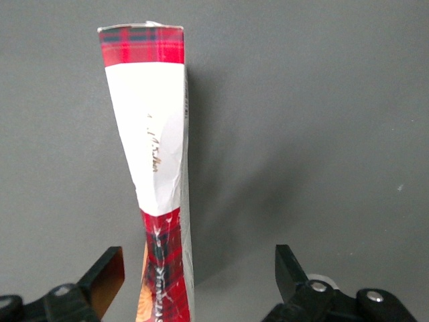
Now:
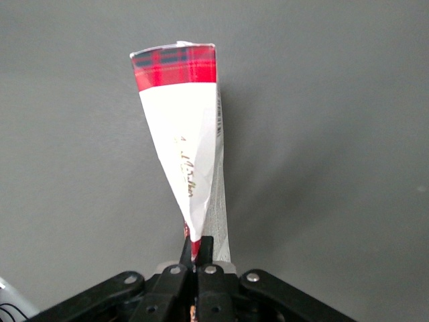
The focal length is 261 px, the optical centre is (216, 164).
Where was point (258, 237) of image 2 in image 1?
[226, 241]
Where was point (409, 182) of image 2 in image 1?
[387, 181]
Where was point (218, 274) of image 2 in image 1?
on the gripper
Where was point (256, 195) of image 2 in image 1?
[224, 194]
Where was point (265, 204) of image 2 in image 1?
[233, 204]
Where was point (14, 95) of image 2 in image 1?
out of view
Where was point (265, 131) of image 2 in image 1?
[234, 123]
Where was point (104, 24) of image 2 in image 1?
out of view
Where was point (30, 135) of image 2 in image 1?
out of view
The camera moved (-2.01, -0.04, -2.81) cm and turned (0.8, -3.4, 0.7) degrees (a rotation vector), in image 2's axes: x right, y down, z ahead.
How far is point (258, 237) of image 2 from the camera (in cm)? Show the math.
Match in image 1: (226, 241)
Lens distortion: small
Corrected for the turn = (226, 241) rotated by (-0.8, 3.4, -0.7) degrees = (243, 245)
Shift in x = 243 − 258 = -15 px
Pixels from centre = 243 − 216 = 27 px
Depth = (focal length × move right − pixels from centre × move ahead) / shift = (261 × (-2.01) − 27 × (-2.81)) / (-15) = (-524.61 − (-75.87)) / (-15) = -448.74 / (-15) = 29.9 cm
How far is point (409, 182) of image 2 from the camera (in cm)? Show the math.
Match in image 1: (387, 181)
Lens distortion: small
Corrected for the turn = (387, 181) rotated by (-0.8, 3.4, -0.7) degrees = (410, 183)
Shift in x = 410 − 409 = 1 px, too small to triangulate
Depth ≈ 28.6 cm
